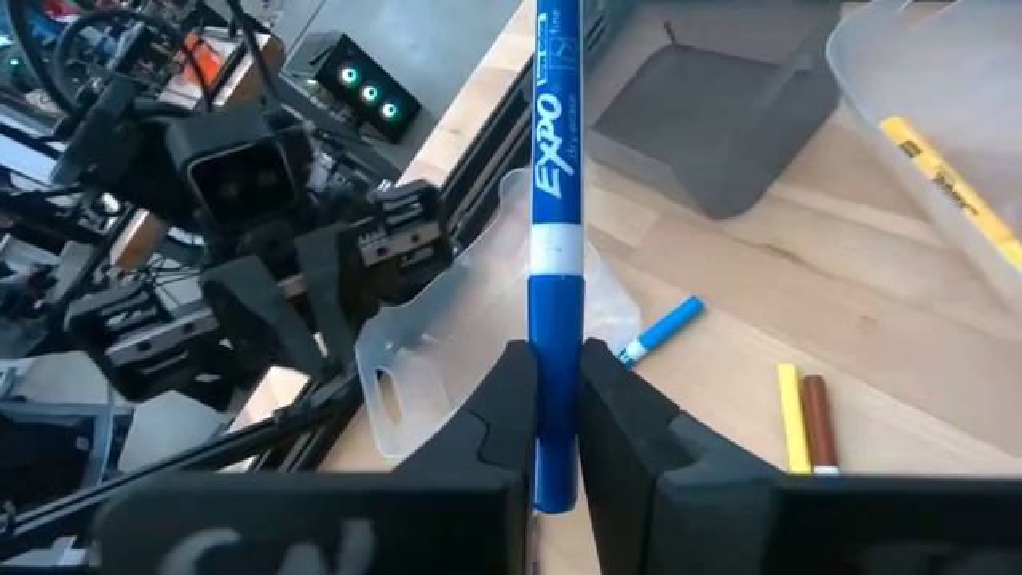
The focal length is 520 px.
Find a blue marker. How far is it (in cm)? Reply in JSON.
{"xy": [559, 232], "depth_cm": 9.9}
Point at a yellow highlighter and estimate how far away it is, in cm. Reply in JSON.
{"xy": [960, 192], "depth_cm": 25.9}
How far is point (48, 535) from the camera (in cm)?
38.9
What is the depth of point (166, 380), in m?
0.257
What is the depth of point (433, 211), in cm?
29.9
